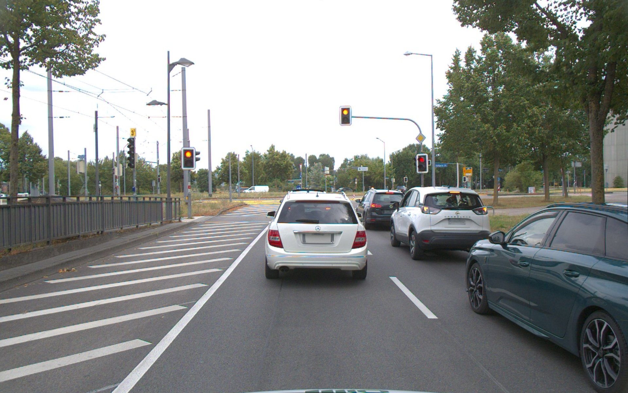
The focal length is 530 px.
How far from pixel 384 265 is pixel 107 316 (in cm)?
594

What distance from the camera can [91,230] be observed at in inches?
502

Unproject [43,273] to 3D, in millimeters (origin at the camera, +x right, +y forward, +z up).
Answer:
(-4629, 8881, -1291)

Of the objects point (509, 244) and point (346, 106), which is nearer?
point (509, 244)

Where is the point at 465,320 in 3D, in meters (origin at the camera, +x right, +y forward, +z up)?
(1.77, 6.41, -1.46)

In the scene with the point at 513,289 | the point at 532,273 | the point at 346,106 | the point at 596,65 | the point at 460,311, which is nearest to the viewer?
the point at 532,273

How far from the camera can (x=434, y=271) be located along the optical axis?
10.0 m

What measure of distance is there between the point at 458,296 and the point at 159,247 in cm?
859

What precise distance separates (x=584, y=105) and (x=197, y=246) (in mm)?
9728

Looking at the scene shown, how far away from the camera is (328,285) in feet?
27.9

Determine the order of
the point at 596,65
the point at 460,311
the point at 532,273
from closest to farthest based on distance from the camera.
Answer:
the point at 532,273 < the point at 460,311 < the point at 596,65

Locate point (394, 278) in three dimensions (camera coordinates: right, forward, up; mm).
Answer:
(1303, 9170, -1409)

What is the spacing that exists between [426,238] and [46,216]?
7788mm

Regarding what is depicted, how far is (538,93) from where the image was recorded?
12443 millimetres

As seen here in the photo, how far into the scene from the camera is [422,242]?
11.5 m

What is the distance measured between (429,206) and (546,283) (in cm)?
640

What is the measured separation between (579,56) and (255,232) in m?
11.1

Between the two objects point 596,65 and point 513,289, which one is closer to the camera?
point 513,289

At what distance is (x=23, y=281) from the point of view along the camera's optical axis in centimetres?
826

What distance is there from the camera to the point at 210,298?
24.4ft

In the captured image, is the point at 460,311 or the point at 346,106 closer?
the point at 460,311

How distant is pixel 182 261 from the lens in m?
11.2

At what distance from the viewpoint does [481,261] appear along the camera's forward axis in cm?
677
